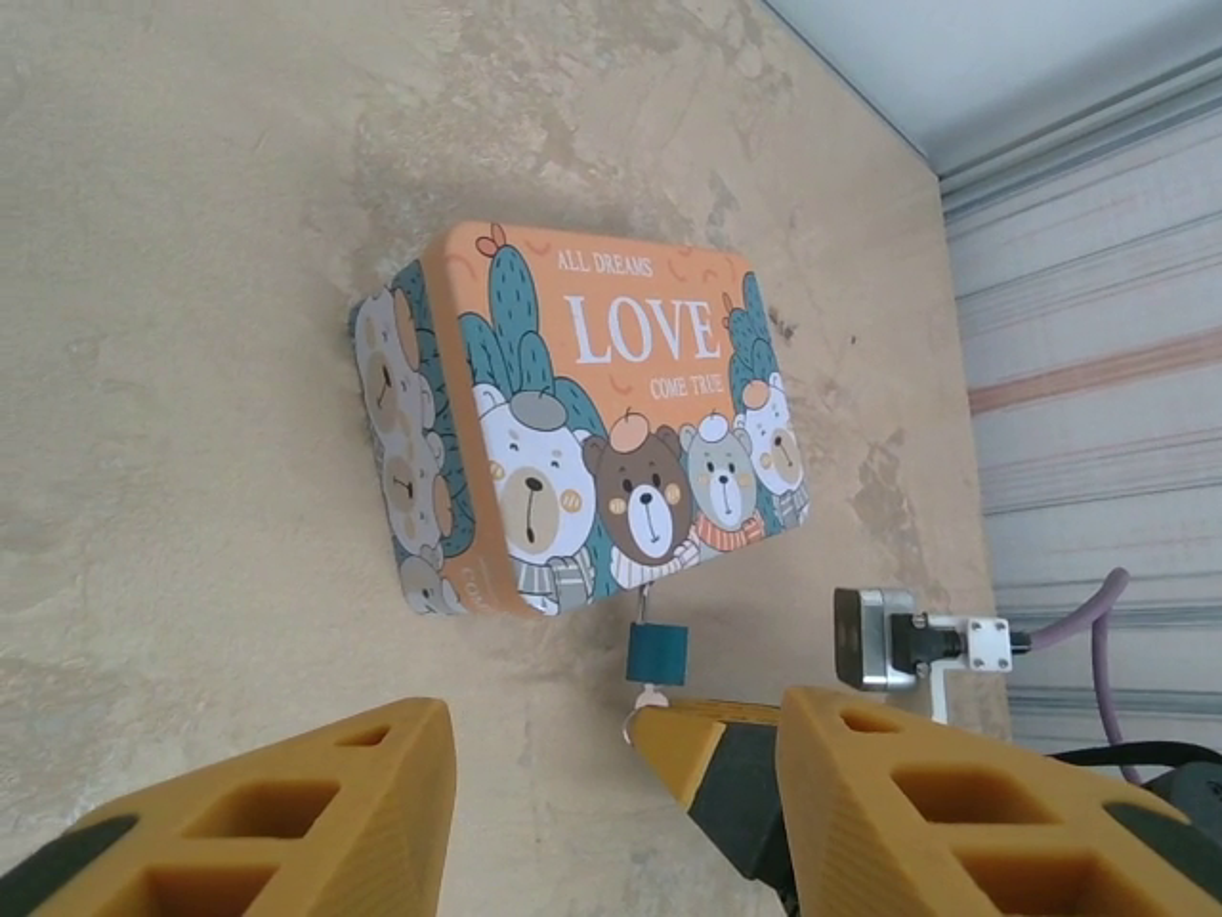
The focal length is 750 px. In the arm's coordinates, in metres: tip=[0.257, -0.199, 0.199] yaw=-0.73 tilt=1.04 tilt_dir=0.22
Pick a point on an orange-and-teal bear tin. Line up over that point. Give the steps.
Orange-and-teal bear tin: at (575, 392)
Going straight down, the gripper lands at: (172, 706)
Gap right in the image: about 0.087 m
Gap up in the image: about 0.104 m
Image right, in the arm's axes = (cos(yaw), sin(yaw)) = (cos(-0.73), sin(-0.73)) = (0.745, -0.667)
Image up, in the arm's axes = (-sin(yaw), cos(yaw)) = (0.667, 0.745)
Move = gap right * image right + gap up * image up = 0.087 * (0.745, -0.667) + 0.104 * (0.667, 0.745) = (0.134, 0.019) m
Goal = tip + move = (0.257, -0.199) + (0.134, 0.019) = (0.391, -0.180) m
Length of the move = sqrt(0.134^2 + 0.019^2) = 0.135 m
Lined up before moving (within 0.02 m)? 0.135 >= 0.02, so no
